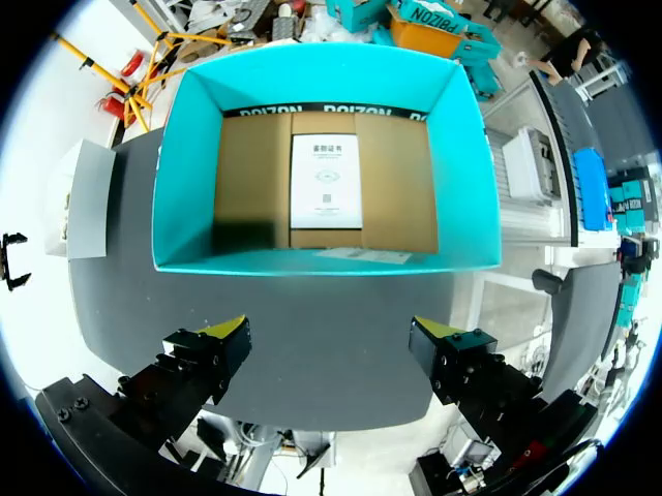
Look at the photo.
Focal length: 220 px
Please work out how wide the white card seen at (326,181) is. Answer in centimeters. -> 11.3 cm.
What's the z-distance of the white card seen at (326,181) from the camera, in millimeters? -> 345 mm.
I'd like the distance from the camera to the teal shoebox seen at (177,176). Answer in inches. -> 8.9 in.
